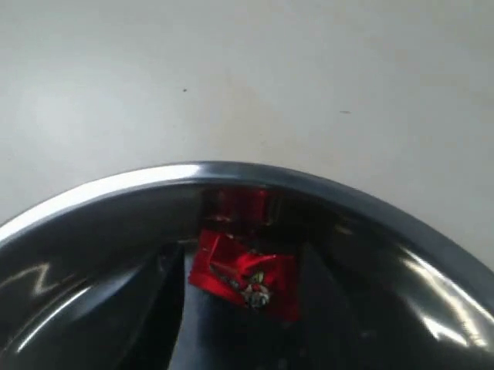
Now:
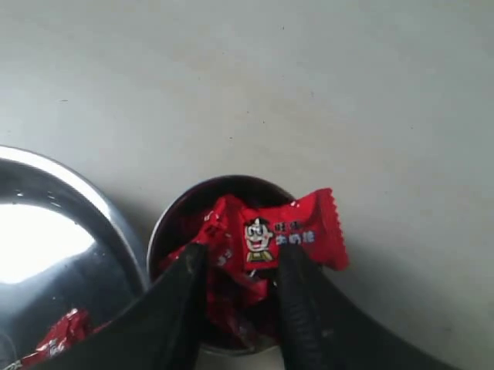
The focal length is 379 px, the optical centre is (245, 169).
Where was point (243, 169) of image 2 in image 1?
out of view
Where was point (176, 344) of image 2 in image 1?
on the gripper
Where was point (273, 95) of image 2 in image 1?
out of view
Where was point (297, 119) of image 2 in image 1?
out of view
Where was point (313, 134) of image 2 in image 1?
out of view
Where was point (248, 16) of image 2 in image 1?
out of view
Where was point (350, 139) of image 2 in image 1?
out of view
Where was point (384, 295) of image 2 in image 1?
out of view
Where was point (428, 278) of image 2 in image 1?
out of view
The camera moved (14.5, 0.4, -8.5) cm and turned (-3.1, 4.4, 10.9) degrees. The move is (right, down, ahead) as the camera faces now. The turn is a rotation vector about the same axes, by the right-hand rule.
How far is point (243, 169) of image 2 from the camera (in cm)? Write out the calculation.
Match in image 1: out of view, so can't triangulate
Depth ≈ 23.3 cm
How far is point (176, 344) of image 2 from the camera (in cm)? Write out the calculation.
Match in image 1: it moves with the camera, so can't triangulate
Depth ≈ 7.0 cm
